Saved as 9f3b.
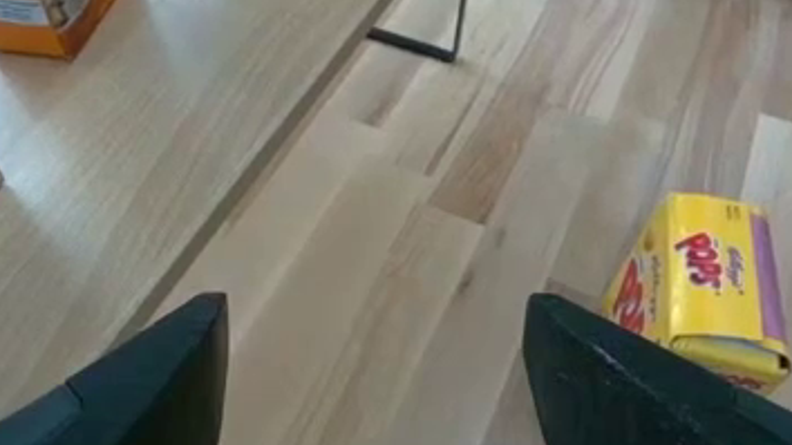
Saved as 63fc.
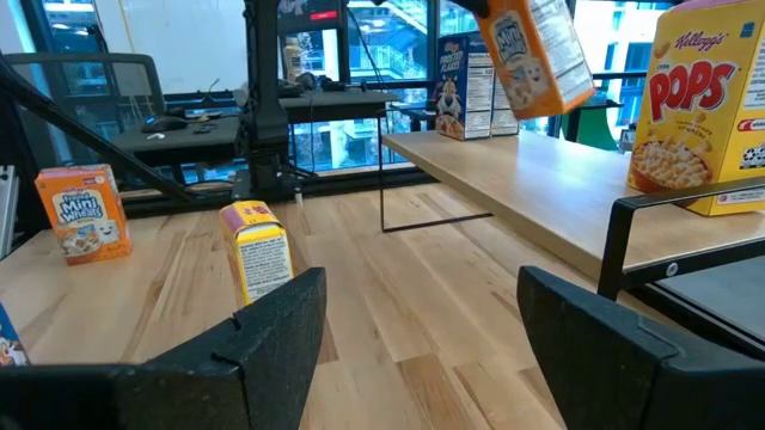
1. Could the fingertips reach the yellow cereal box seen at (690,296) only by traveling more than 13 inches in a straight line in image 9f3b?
nope
